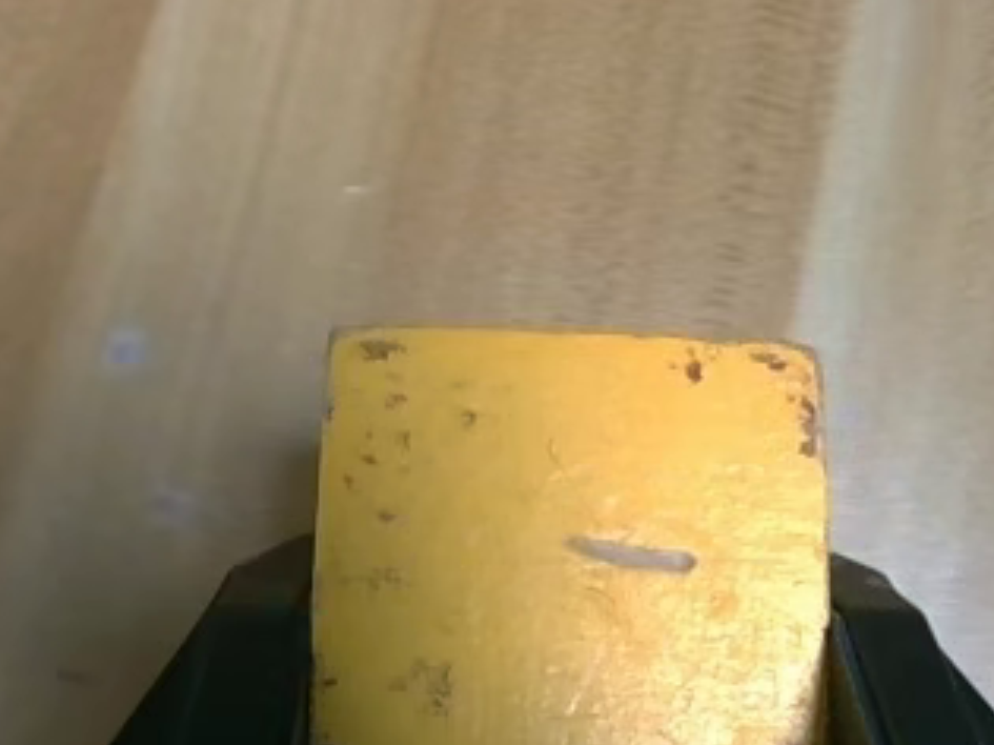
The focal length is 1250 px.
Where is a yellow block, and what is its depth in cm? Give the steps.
Pixel: (569, 544)
Edges: (318, 568), (825, 587)
Size in the image = √((825 − 318)² + (587 − 568)²) = 507 px
Actual size ≈ 3.9 cm
Distance = focal length × actual size / size in the image = 1250 × 3.9 / 507 = 9.6 cm
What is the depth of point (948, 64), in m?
0.142
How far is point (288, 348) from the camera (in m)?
0.128
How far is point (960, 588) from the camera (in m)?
0.127
